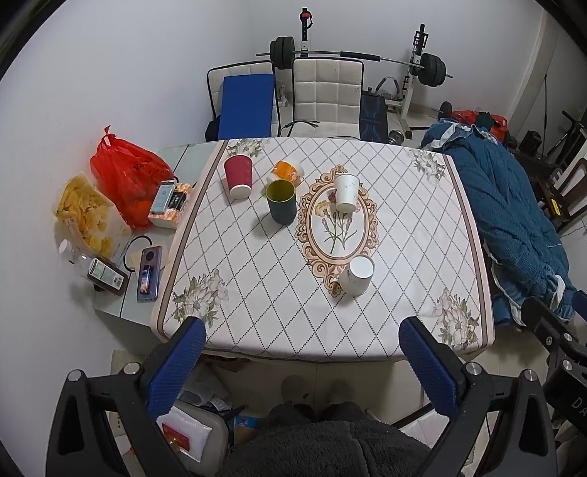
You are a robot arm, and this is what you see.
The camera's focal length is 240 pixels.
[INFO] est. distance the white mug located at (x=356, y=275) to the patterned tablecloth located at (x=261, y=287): 21.9 centimetres.
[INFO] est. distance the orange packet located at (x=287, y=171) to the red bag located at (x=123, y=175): 48.5 centimetres.
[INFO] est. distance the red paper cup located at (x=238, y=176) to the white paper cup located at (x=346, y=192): 29.4 centimetres.
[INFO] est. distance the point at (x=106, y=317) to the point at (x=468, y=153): 219.0 centimetres.
